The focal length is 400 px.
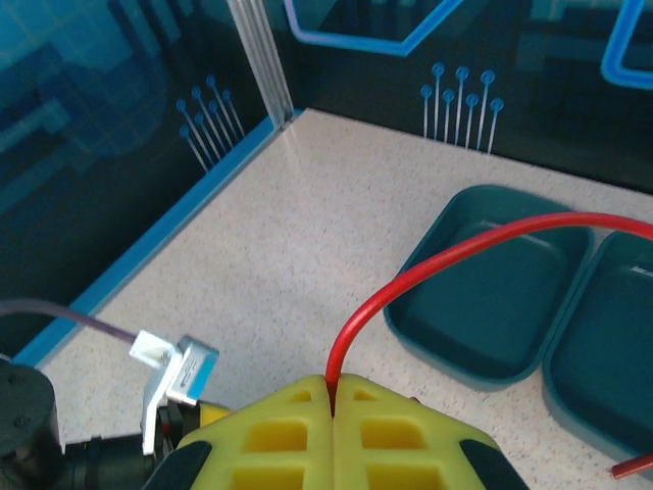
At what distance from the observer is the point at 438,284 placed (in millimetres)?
504

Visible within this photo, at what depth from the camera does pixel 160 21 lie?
0.585 meters

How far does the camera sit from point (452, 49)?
0.548 m

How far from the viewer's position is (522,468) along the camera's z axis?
1.230 ft

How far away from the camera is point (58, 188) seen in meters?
0.551

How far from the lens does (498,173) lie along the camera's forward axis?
0.603 m

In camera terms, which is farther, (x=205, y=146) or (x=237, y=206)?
(x=205, y=146)

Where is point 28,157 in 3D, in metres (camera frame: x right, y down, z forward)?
(-0.385, -0.117, 0.507)

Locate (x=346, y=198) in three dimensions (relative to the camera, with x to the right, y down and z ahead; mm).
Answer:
(29, -80, 633)

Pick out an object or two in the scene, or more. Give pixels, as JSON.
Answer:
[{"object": "red cable", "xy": [450, 260]}]

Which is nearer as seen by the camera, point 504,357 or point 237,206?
point 504,357

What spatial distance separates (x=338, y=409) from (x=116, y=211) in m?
0.662

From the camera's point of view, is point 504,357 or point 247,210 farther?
point 247,210

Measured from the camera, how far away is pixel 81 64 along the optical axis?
518 mm

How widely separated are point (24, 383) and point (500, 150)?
0.634m

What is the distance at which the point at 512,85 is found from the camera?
535mm

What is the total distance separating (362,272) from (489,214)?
0.604 ft

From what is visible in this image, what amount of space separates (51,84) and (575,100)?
0.665m
